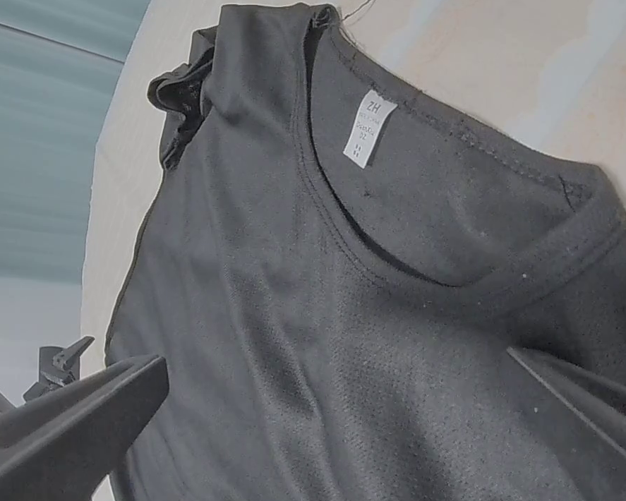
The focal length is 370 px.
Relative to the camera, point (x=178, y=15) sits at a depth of 51 cm.
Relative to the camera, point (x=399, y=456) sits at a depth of 12 cm.
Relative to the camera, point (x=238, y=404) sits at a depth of 21 cm.
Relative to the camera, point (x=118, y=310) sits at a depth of 48 cm.
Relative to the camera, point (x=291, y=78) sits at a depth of 19 cm.
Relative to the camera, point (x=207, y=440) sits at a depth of 24 cm.
